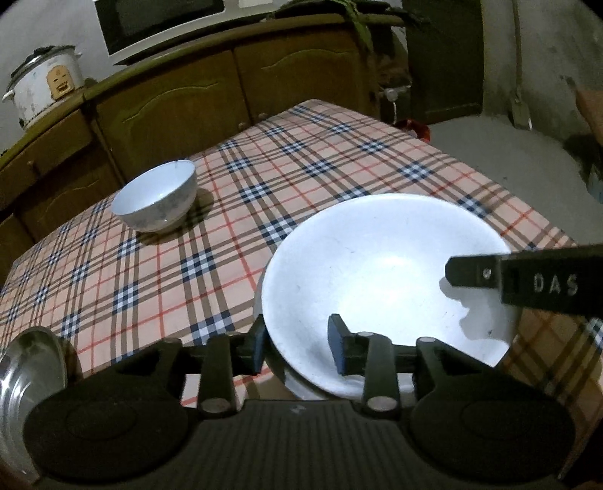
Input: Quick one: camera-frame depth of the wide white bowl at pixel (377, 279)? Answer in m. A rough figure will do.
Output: 0.19 m.
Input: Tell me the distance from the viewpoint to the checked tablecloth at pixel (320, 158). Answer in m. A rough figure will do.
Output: 0.41 m.
